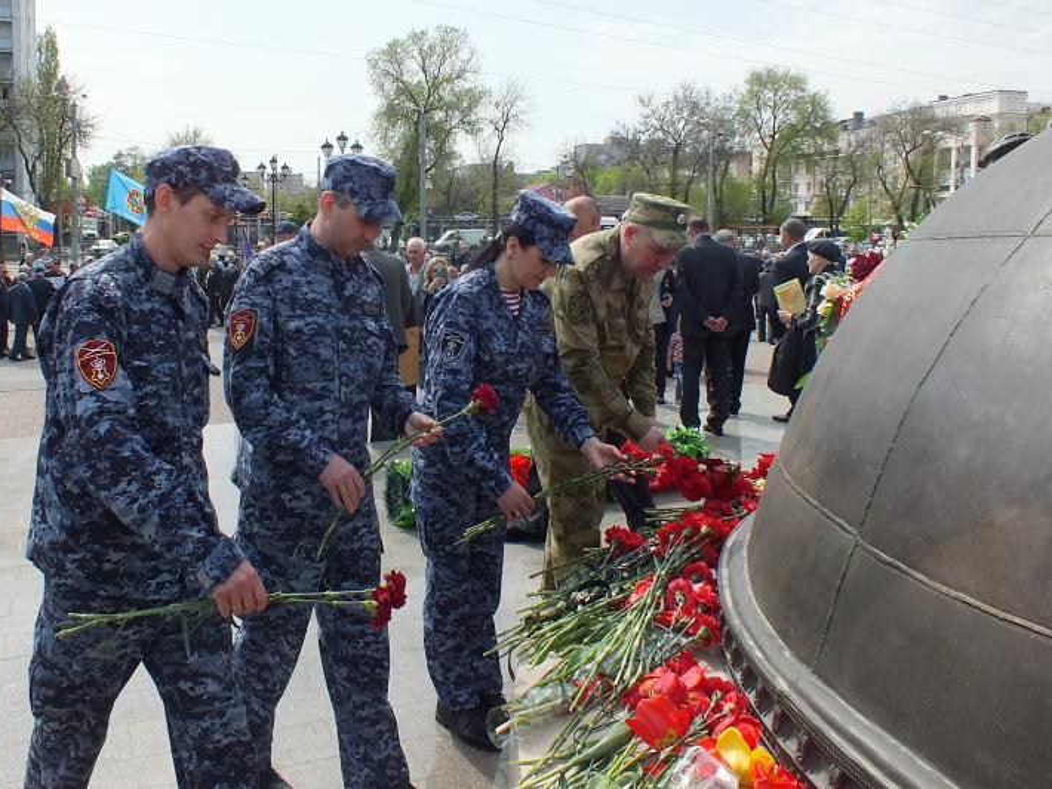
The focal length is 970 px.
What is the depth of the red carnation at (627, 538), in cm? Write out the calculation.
Edges: (604, 540), (645, 540)
True size ~ 14.9 cm
Size in the image = 645 - 604 = 41 px
Depth = focal length * true size / size in the image = 970 * 14.9 / 41 = 352.5 cm
